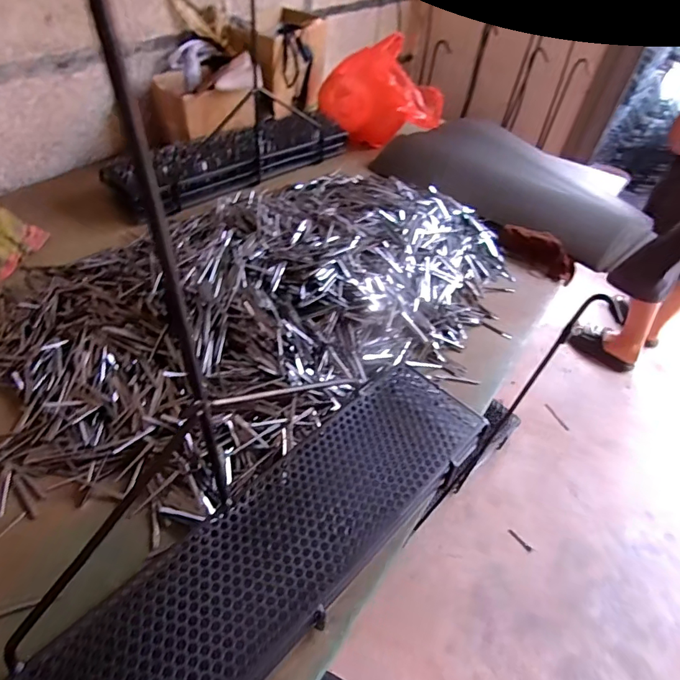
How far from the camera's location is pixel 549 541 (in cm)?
108.6

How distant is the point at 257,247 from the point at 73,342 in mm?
303

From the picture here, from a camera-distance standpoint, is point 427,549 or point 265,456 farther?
point 427,549

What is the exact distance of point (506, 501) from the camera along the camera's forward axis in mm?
1158

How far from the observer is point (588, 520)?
3.694ft

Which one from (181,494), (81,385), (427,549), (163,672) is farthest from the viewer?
(427,549)

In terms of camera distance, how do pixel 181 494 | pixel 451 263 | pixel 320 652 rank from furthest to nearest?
1. pixel 451 263
2. pixel 181 494
3. pixel 320 652

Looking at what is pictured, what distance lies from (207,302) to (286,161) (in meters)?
0.604

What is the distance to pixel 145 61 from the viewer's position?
43.09 inches

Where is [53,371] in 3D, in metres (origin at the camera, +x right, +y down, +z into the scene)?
(-0.394, 0.043, 0.628)

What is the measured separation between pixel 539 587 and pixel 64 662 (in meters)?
0.975

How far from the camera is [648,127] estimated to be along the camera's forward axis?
204.0 cm

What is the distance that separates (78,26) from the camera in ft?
3.217

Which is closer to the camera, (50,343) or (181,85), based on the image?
(50,343)

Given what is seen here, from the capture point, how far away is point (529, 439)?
51.96 inches

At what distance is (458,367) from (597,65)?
150.5 centimetres

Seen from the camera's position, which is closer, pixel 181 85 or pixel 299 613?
pixel 299 613

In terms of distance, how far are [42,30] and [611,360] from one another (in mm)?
1719

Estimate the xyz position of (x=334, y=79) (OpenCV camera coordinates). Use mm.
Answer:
(-15, -736, 1290)

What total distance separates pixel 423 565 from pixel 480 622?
156 mm

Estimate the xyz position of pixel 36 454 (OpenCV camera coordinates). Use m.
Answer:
(-0.374, 0.141, 0.563)

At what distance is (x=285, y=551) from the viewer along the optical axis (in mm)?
455

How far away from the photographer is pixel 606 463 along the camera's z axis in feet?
4.028
